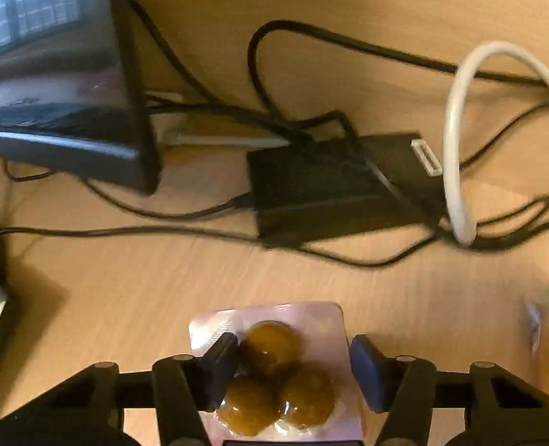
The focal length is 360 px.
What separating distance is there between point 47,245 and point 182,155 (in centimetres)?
11.9

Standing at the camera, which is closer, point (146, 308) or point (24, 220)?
point (146, 308)

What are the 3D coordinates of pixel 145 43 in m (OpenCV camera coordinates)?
(-0.100, -0.140, 0.242)

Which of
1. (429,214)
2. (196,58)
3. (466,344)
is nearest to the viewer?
(466,344)

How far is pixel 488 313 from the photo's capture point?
16.2 centimetres

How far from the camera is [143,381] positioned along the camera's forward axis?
0.268ft

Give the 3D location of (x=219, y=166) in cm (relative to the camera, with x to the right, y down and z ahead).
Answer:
(-3.8, -3.9, 24.4)

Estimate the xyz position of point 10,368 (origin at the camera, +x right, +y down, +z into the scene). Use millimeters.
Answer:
(-160, 82, 160)

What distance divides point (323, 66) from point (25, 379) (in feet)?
0.857

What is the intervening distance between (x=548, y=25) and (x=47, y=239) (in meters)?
0.341

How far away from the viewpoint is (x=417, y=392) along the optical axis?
2.70 inches

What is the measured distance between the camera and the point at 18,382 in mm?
155

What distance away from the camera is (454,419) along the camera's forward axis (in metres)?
0.128

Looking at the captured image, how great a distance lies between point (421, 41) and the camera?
0.571ft

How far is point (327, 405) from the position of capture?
111mm

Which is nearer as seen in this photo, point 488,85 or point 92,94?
point 92,94

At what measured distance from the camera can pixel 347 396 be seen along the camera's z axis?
4.61 inches

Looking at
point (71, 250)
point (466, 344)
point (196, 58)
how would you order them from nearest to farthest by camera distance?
point (466, 344), point (71, 250), point (196, 58)

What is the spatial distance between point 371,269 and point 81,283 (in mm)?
171

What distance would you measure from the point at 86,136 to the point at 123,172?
2.0 cm

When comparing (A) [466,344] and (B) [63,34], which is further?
(A) [466,344]

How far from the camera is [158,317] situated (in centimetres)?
17.8

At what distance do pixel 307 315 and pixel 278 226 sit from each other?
64 millimetres
